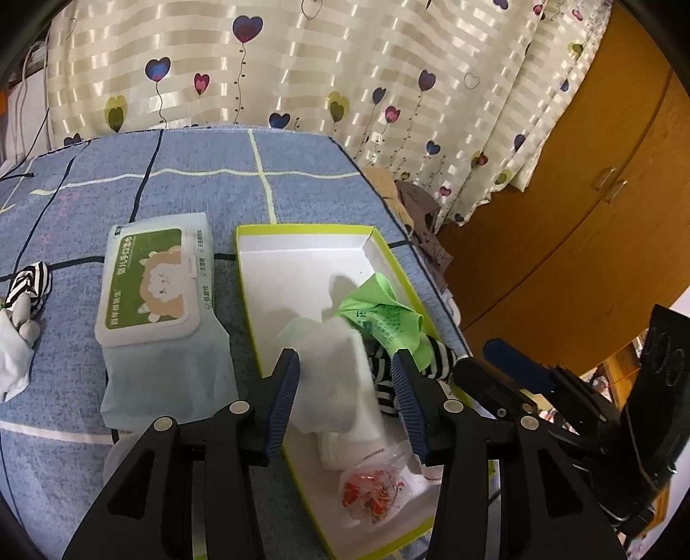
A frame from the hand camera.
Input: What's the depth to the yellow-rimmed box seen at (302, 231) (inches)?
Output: 10.1 inches
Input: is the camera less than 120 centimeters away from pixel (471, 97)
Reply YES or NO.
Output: YES
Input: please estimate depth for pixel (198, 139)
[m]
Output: 0.338 meters
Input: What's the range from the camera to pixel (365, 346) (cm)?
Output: 20.9 centimeters
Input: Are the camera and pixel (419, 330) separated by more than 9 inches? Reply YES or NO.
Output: NO
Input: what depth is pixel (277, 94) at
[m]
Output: 0.419 meters
